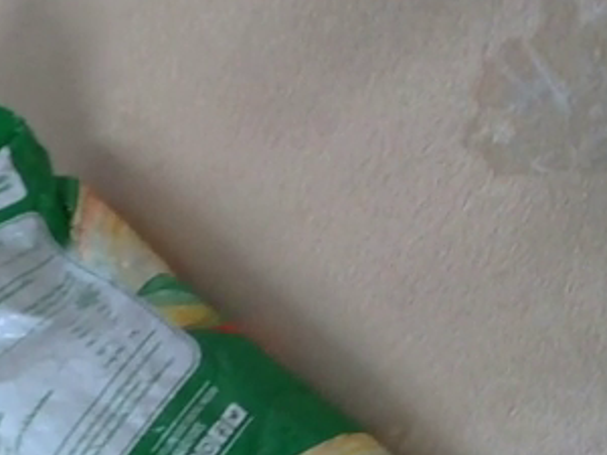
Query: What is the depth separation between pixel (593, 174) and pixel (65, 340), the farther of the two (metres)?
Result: 0.022 metres.
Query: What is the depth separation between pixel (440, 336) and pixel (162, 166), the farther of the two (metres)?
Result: 0.024 metres.
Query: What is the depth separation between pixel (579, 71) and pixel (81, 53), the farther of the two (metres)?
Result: 0.049 metres.
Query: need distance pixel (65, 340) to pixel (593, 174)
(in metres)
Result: 0.098 metres.
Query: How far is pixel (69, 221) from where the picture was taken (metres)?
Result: 0.167 metres.
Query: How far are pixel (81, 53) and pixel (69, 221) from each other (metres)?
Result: 0.038 metres.
